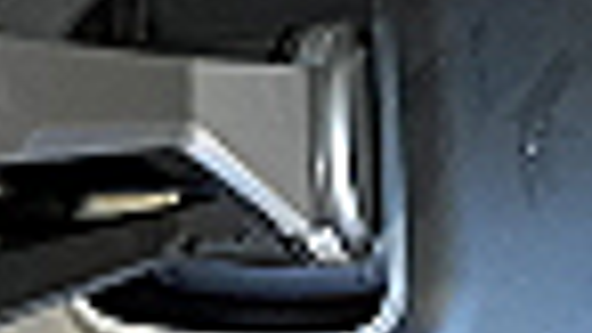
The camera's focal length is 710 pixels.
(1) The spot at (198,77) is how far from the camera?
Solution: 25.7 centimetres from the camera.
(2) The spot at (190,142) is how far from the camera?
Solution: 25.7 centimetres from the camera.
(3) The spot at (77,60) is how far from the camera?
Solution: 19.9 centimetres from the camera.
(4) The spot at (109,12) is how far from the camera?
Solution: 48.1 centimetres from the camera.
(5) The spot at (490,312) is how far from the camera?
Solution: 38.1 centimetres from the camera.
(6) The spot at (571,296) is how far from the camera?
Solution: 36.7 centimetres from the camera.
